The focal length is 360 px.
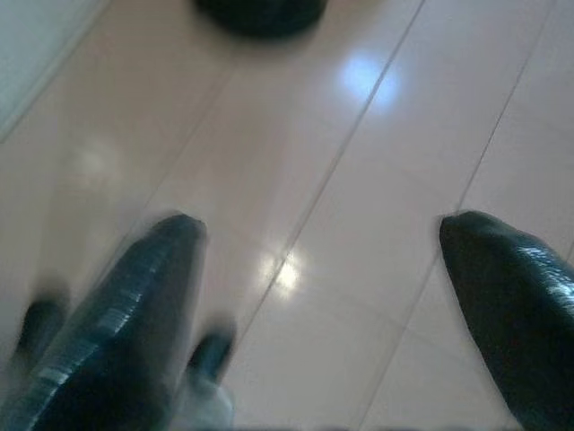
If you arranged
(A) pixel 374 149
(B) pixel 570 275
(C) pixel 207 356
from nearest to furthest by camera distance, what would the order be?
(B) pixel 570 275 < (C) pixel 207 356 < (A) pixel 374 149

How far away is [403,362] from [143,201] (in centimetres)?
58.8

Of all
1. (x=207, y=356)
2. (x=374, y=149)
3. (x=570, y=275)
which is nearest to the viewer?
(x=570, y=275)

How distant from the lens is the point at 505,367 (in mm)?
73

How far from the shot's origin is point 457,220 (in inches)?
3.62

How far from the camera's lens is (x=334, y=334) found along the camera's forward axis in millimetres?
698

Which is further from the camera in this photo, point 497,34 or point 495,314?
point 497,34

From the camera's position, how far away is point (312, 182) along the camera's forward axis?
2.447ft

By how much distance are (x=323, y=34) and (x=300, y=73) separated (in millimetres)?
107

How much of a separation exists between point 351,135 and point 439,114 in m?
0.22

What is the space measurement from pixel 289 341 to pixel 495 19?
870 millimetres

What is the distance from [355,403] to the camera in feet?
2.24

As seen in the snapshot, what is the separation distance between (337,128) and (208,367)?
0.54 metres

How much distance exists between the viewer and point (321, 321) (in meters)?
0.70

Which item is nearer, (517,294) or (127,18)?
(517,294)

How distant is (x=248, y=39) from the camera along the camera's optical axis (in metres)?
0.83

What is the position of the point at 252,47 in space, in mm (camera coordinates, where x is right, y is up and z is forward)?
(-74, 372, 830)

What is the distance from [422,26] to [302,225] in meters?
0.55

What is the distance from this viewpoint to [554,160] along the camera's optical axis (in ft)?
2.77

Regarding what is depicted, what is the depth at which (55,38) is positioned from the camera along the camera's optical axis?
707 millimetres

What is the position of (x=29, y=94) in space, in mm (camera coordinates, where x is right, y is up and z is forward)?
(-494, 224, 705)

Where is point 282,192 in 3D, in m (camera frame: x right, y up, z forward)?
(-0.004, 0.036, 0.733)
